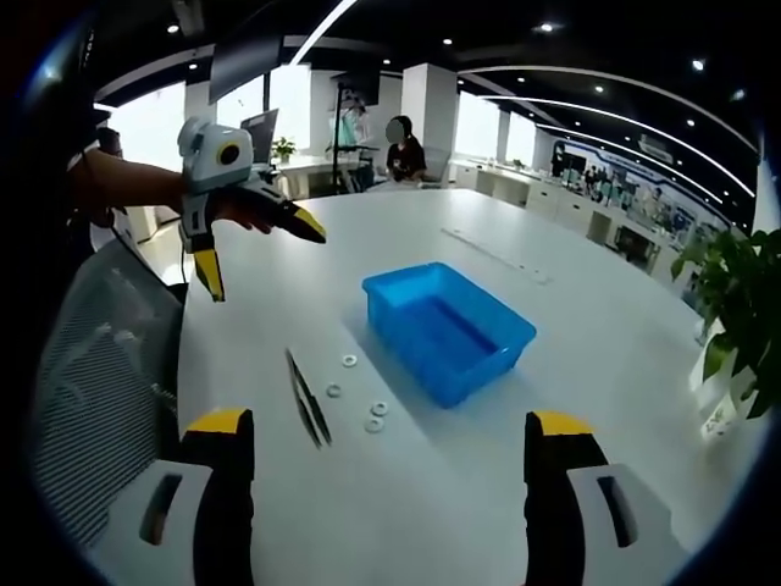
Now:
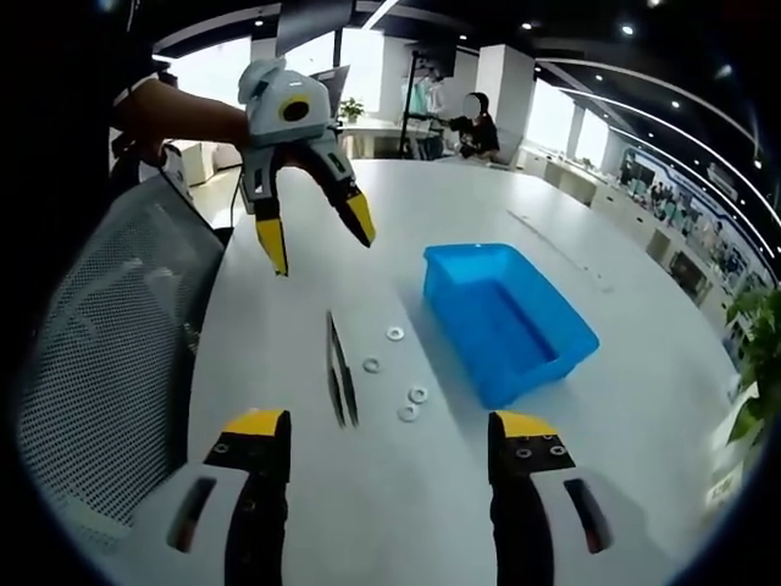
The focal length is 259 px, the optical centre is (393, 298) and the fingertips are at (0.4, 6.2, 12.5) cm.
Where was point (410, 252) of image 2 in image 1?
[351, 285]
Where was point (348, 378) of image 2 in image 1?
[316, 405]
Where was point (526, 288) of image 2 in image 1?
[462, 298]
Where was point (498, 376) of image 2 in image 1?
[448, 379]
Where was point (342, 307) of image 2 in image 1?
[297, 344]
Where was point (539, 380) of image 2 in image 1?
[488, 375]
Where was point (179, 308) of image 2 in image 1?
[146, 369]
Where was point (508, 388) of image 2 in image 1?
[459, 388]
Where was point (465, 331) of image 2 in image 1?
[411, 346]
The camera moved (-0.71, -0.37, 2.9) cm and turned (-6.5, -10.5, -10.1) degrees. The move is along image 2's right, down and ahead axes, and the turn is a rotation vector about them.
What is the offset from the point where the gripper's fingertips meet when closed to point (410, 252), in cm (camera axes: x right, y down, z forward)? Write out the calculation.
Match in image 1: (351, 285)
Lens distortion: small
Corrected for the turn = (351, 285) rotated by (6.5, 10.5, 10.1) degrees = (404, 253)
Disparity in x = 404 - 410 = -6 px, too small to triangulate
Depth ≈ 35.2 cm
Right of the camera ≈ 2.4 cm
Down from the camera ≈ -6.4 cm
Offset = (right, down, depth) - fingertips = (2.4, -6.4, 35.2) - (0.4, 6.2, 12.5) = (2.0, -12.6, 22.7) cm
Between the fingers? no
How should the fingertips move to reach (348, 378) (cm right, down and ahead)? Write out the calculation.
Match in image 1: (316, 405)
Lens distortion: too large to triangulate
Depth ≈ 20.0 cm
Right of the camera ≈ -3.6 cm
Down from the camera ≈ 6.5 cm
Offset = (right, down, depth) - fingertips = (-3.6, 6.5, 20.0) - (0.4, 6.2, 12.5) = (-4.0, 0.3, 7.5) cm
Between the fingers? no
